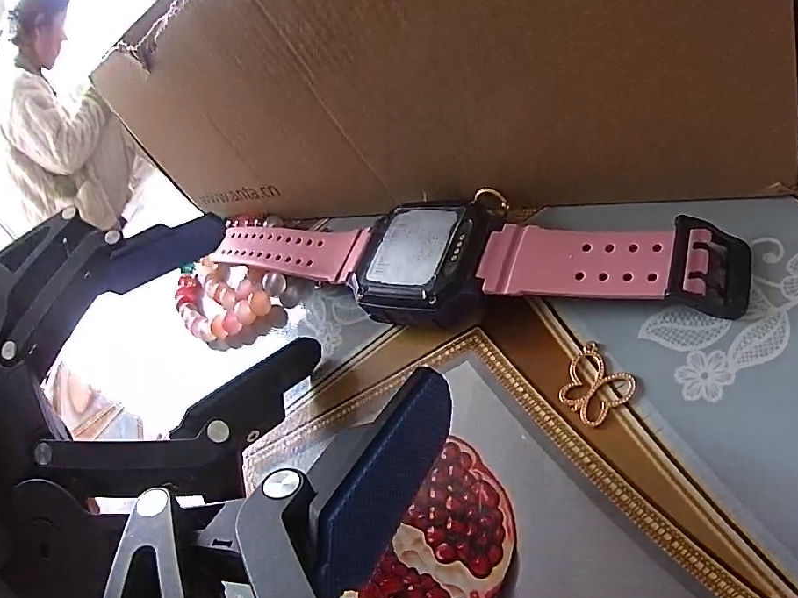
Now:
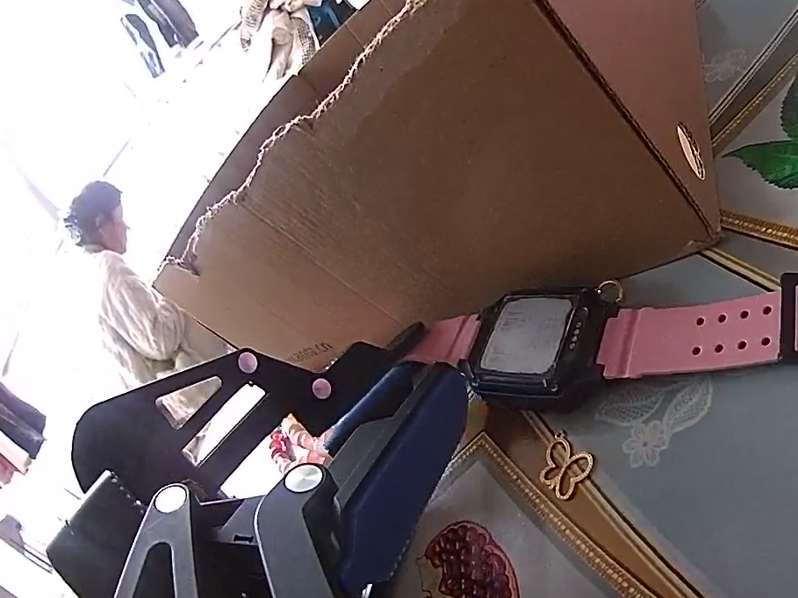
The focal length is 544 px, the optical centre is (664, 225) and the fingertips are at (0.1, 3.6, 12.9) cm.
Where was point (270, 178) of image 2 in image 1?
out of view
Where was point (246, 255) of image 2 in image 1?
[220, 57]
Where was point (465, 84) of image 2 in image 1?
out of view
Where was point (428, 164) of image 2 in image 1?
out of view
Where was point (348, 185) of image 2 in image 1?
out of view
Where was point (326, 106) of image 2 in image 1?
out of view
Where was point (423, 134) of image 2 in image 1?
out of view
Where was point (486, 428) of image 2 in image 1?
[484, 322]
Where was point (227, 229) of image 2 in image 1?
[210, 18]
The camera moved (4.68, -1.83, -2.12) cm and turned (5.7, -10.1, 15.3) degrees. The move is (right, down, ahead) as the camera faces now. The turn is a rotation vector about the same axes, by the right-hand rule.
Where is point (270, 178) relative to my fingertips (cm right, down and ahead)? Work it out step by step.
In image 1: out of view, so can't triangulate
Depth by eye ≈ 13.8 cm
Right of the camera ≈ -12.4 cm
Down from the camera ≈ -1.5 cm
Offset = (right, down, depth) - fingertips = (-12.4, -1.5, 13.8) - (0.1, 3.6, 12.9) = (-12.5, -5.1, 0.9) cm
Is that point where the fingertips would close? no
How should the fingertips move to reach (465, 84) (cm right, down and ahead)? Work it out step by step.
In image 1: out of view, so can't triangulate
Depth by eye ≈ 11.9 cm
Right of the camera ≈ -4.7 cm
Down from the camera ≈ -3.3 cm
Offset = (right, down, depth) - fingertips = (-4.7, -3.3, 11.9) - (0.1, 3.6, 12.9) = (-4.8, -6.9, -1.0) cm
Is that point where the fingertips would close? no
